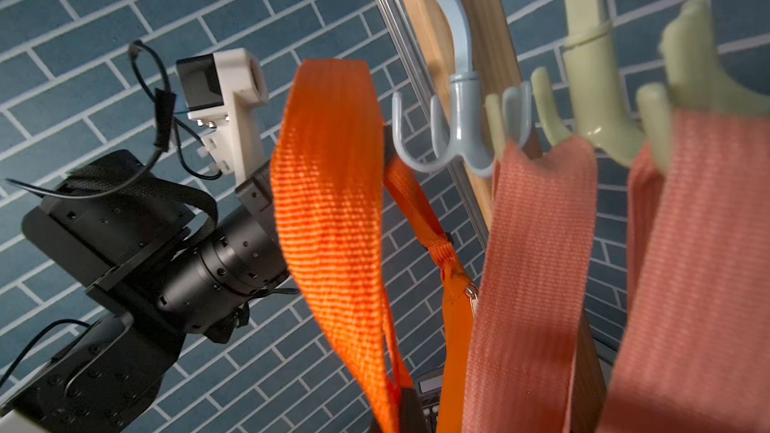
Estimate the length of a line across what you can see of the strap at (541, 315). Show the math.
Physical size ≈ 3.7 cm
Opposite edges: (478, 307), (578, 320)
Size in the image = √((578 - 478)² + (320 - 307)²) = 101 px
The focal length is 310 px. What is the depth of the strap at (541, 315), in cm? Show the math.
Distance = focal length × physical size / size in the image = 310 × 3.7 / 101 = 11.4 cm
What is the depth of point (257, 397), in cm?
55.6
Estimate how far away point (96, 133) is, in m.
0.408
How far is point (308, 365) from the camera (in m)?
0.578
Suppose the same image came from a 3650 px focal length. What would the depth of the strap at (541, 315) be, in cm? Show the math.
Distance = focal length × physical size / size in the image = 3650 × 3.7 / 101 = 133.7 cm
